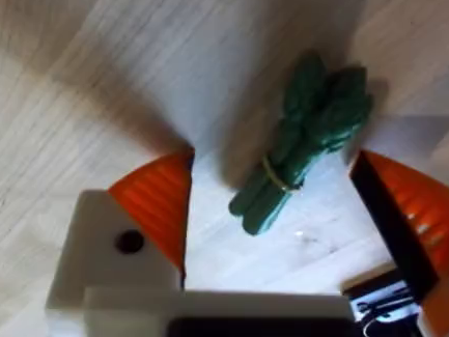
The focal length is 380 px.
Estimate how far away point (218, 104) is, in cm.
15.8
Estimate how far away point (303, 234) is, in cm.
22.6
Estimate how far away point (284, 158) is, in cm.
15.4
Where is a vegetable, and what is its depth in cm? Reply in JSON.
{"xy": [301, 141], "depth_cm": 14.7}
